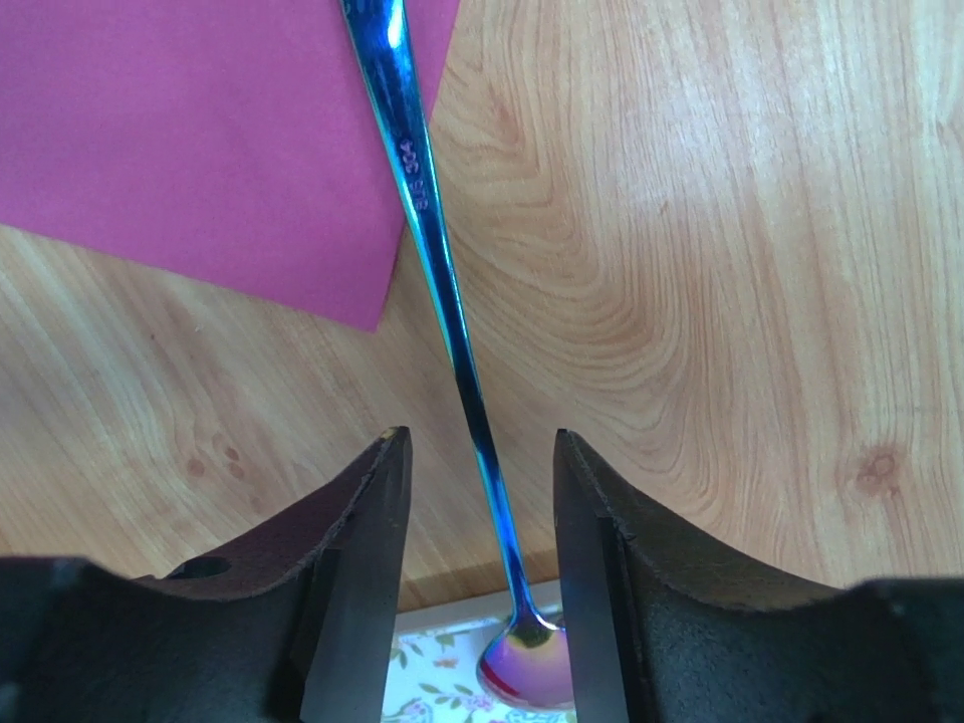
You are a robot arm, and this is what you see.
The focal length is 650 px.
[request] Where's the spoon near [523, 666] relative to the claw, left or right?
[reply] right
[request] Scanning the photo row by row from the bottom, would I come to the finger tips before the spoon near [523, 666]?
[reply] no
